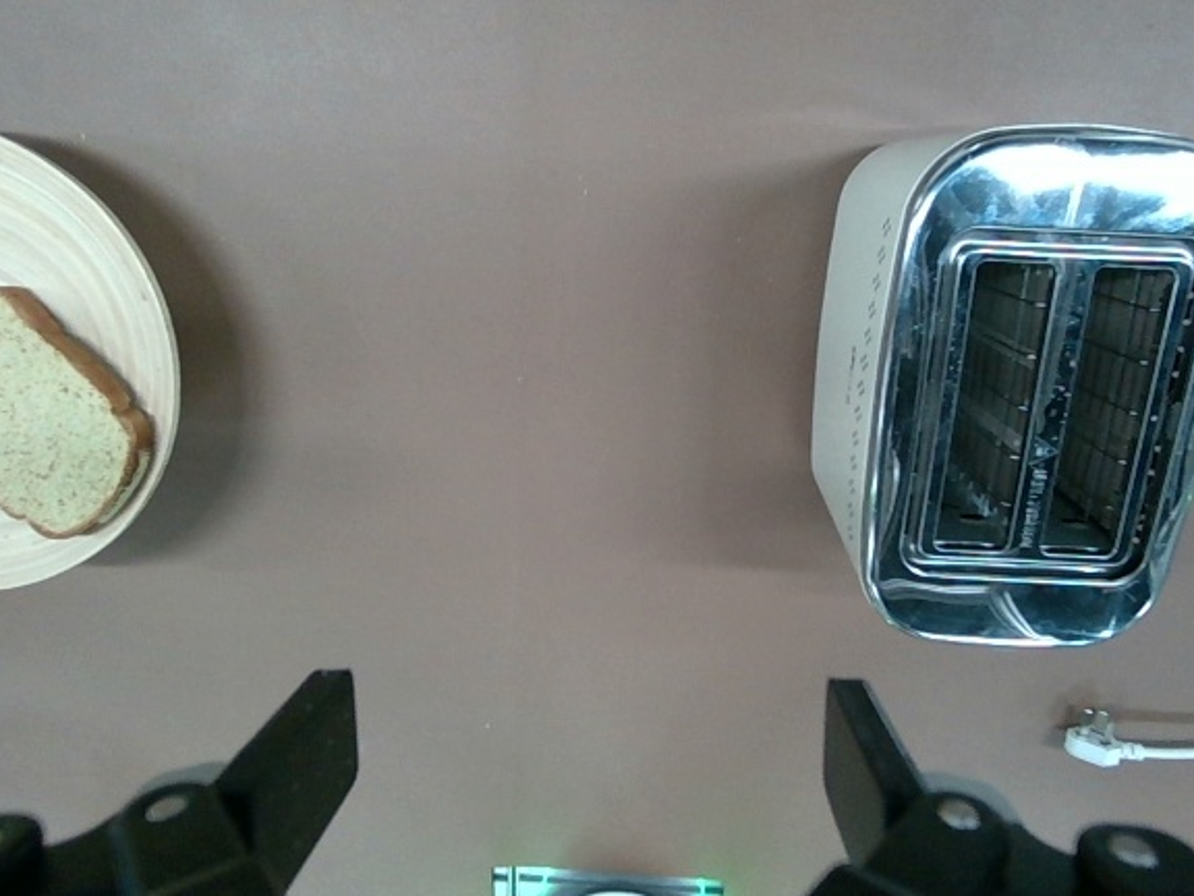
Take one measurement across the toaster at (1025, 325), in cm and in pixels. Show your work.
Real size ≈ 24.3 cm
Opposite edges: (973, 640), (1059, 126)
Size in the image = √((1059 − 973)² + (640 − 126)²) = 521 px
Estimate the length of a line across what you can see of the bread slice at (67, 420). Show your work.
Real size ≈ 14.4 cm
Opposite edges: (67, 334), (67, 536)
Size in the image = 536 − 334 = 202 px
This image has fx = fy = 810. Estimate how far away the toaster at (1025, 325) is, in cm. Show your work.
Depth = focal length × real size / size in the image = 810 × 24.3 / 521 = 37.8 cm
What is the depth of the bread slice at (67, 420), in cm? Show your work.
Depth = focal length × real size / size in the image = 810 × 14.4 / 202 = 57.7 cm
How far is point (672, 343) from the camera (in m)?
0.545
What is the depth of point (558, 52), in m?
0.495
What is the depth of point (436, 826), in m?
0.665
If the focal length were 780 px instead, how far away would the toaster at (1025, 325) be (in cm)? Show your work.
Depth = focal length × real size / size in the image = 780 × 24.3 / 521 = 36.4 cm
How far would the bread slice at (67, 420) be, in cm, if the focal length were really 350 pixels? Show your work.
Depth = focal length × real size / size in the image = 350 × 14.4 / 202 = 25.0 cm
